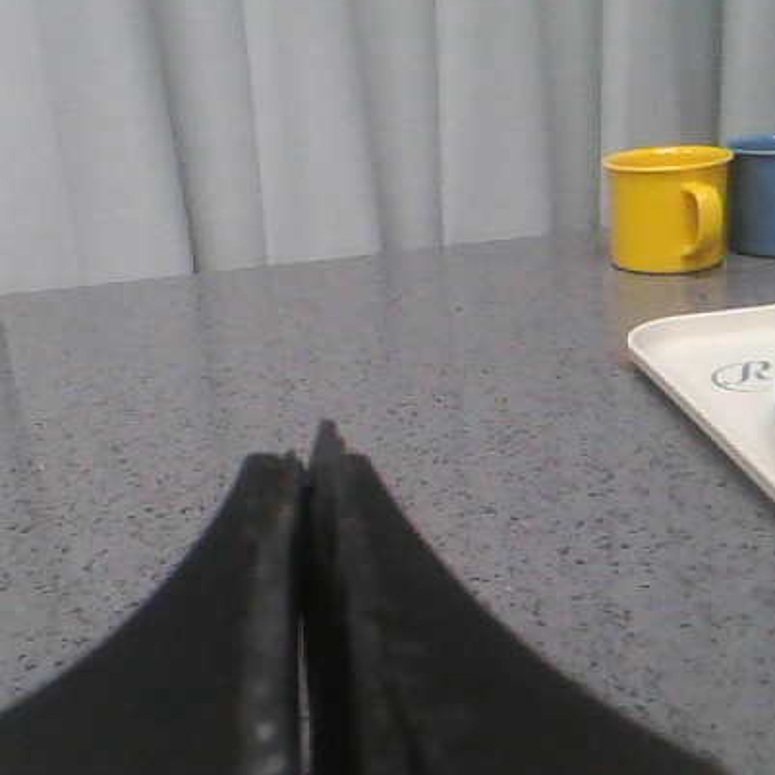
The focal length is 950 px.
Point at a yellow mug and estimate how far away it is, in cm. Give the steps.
Location: (667, 192)
Opposite edges: (611, 214), (725, 205)
Apparent span = sqrt((725 - 611)**2 + (214 - 205)**2) = 114 px
Actual span ~ 7.0 cm
Depth = focal length * actual span / apparent span = 950 * 7.0 / 114 = 58.3 cm
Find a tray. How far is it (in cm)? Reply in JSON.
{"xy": [716, 362], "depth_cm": 44.1}
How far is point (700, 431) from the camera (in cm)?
37.8
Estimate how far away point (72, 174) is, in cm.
70.0
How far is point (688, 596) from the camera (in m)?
0.279
